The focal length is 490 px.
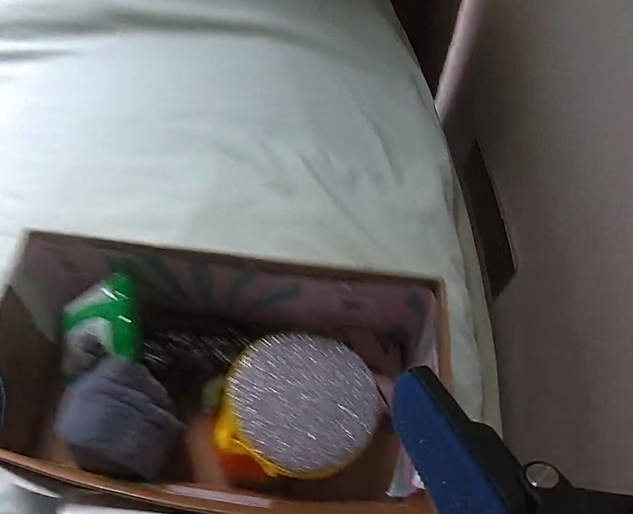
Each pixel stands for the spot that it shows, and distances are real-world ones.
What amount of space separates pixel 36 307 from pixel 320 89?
0.35 metres

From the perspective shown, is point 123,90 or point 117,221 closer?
point 117,221

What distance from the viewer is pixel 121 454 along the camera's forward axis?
242 mm

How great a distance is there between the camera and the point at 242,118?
0.46m

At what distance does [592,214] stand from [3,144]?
608mm

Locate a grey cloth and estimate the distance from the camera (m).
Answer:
(117, 417), 0.247 m

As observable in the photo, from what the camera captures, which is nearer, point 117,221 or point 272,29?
point 117,221

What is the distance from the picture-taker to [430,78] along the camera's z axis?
790mm

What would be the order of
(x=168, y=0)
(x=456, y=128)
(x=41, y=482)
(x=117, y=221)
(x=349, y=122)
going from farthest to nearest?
(x=456, y=128)
(x=168, y=0)
(x=349, y=122)
(x=117, y=221)
(x=41, y=482)

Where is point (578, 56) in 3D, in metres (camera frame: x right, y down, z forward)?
(0.287, -0.196, 0.428)

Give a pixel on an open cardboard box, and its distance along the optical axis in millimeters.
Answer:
(32, 469), 218 millimeters

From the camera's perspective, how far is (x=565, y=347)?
0.47 metres

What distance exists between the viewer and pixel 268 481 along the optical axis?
0.967 ft

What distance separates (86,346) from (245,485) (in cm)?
14.0

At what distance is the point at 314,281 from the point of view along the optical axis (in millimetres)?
297

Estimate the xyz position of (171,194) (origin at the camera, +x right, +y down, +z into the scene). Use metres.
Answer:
(-0.125, -0.055, 0.408)

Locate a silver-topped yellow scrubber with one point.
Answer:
(303, 399)

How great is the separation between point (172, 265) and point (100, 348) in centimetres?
7.0

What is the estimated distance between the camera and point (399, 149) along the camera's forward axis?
1.495 ft

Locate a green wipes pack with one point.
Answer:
[106,309]

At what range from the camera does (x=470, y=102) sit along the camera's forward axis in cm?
69.3
